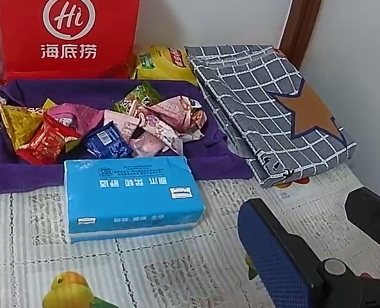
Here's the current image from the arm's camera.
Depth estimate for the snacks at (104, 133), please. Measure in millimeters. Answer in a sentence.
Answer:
Looking through the camera, the snacks at (104, 133) is about 433 millimeters away.
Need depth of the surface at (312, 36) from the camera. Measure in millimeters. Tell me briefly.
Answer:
The depth of the surface at (312, 36) is 755 millimeters.
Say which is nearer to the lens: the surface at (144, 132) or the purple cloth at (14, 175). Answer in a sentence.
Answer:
In the comparison between the surface at (144, 132) and the purple cloth at (14, 175), the closer to the camera is the purple cloth at (14, 175).
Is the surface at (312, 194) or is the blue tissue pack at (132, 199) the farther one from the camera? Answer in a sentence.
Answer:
From the camera's viewpoint, the farther of the surface at (312, 194) and the blue tissue pack at (132, 199) is the surface at (312, 194).
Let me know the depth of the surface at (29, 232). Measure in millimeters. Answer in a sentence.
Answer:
The camera sees the surface at (29, 232) at a depth of 333 millimeters.
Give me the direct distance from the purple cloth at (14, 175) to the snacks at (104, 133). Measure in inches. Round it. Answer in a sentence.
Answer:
A straight line from the purple cloth at (14, 175) to the snacks at (104, 133) would be 6 inches long.
